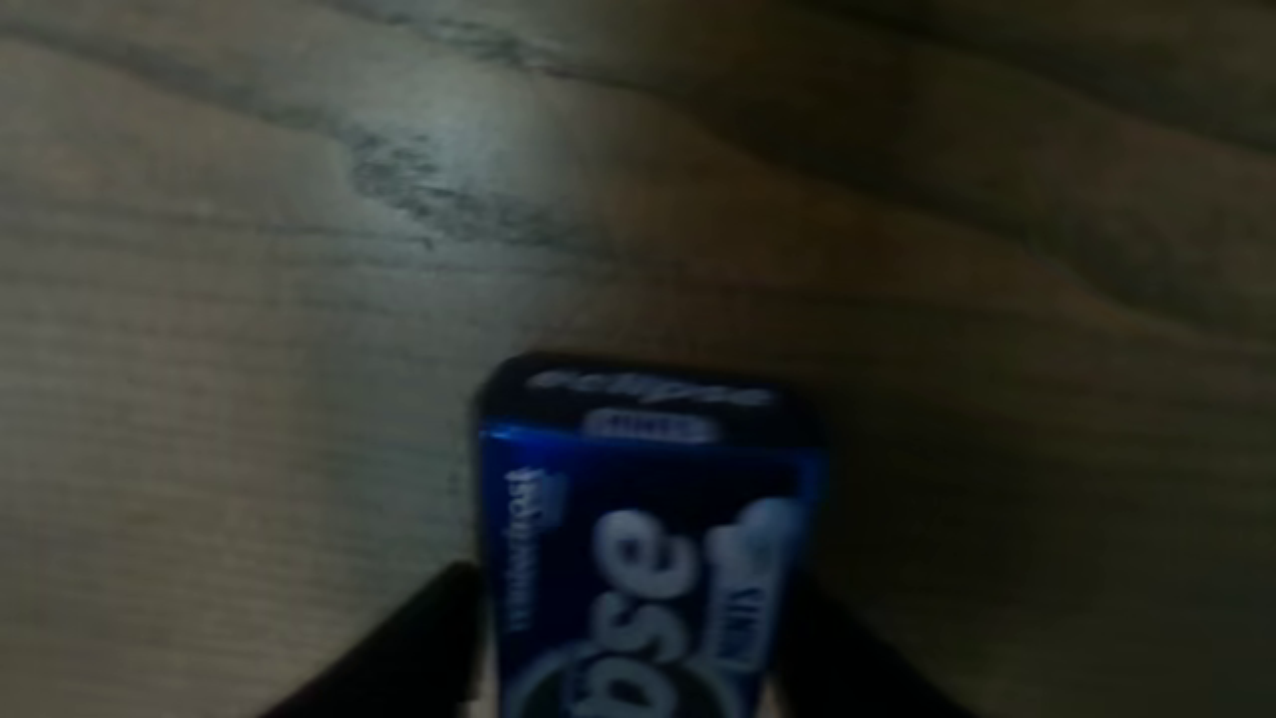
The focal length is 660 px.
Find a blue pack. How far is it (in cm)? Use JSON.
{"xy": [652, 461], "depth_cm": 6.7}
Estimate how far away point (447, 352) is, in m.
0.091
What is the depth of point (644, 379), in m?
0.082
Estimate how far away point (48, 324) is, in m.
0.093
